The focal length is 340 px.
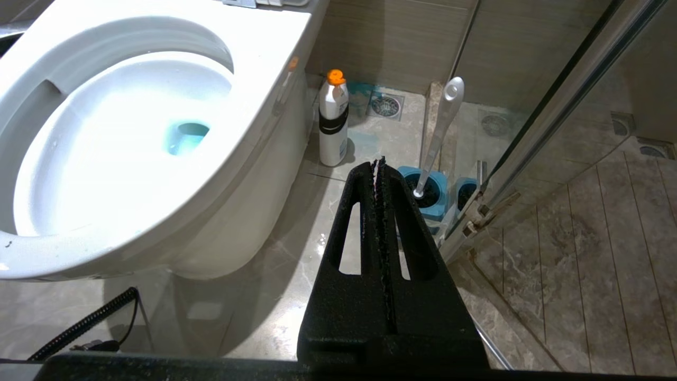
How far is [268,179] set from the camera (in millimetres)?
700

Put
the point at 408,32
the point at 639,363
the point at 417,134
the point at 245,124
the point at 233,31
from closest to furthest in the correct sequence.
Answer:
the point at 245,124 → the point at 233,31 → the point at 639,363 → the point at 408,32 → the point at 417,134

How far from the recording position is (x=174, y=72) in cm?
60.3

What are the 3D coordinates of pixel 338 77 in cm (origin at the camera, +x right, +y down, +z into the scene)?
(0.6, -21.3, 67.3)

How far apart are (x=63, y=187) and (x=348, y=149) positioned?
0.599 m

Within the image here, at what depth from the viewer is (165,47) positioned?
1.903 feet

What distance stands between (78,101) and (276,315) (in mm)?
510

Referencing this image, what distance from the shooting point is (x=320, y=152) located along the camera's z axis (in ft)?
2.782

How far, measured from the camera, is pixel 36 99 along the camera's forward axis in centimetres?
48.5

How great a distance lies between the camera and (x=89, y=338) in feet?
2.166

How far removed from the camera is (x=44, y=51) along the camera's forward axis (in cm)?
49.1

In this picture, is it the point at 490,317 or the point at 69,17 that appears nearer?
the point at 69,17

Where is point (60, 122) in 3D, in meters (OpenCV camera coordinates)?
(-0.414, -0.095, 0.515)

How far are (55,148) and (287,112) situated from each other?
0.389 metres

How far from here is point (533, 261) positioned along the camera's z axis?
730 millimetres

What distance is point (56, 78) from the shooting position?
0.506 meters

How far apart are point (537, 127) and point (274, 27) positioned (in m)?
0.397

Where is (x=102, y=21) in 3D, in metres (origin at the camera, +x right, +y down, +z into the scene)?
(-0.357, -0.252, 0.526)

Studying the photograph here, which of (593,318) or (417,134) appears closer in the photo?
(593,318)

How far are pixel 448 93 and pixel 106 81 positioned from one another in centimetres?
54.5

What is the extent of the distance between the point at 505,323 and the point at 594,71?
20.82 inches

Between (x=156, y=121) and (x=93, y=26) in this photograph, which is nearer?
(x=93, y=26)

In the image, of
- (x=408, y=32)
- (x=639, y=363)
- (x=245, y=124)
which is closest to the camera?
(x=245, y=124)
